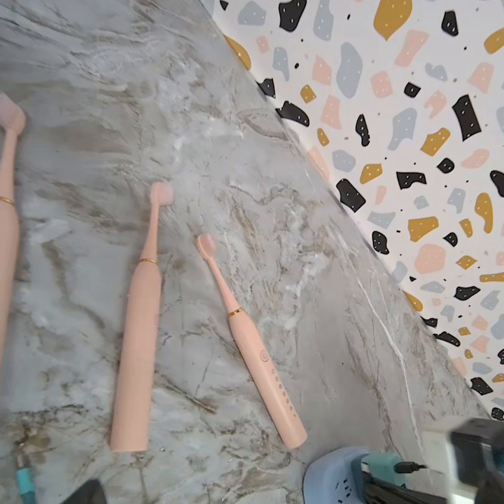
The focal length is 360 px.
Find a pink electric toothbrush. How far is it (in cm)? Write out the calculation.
Position in the image: (131, 414)
Opposite edges: (127, 451), (155, 182)
Apparent span = √((155 - 127)² + (451 - 182)²) = 270 px
Physical span ≈ 20.2 cm
Depth = focal length · physical span / apparent span = 360 · 20.2 / 270 = 26.9 cm
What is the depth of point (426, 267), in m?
0.649
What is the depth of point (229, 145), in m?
0.431
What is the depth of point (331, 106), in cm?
52.8
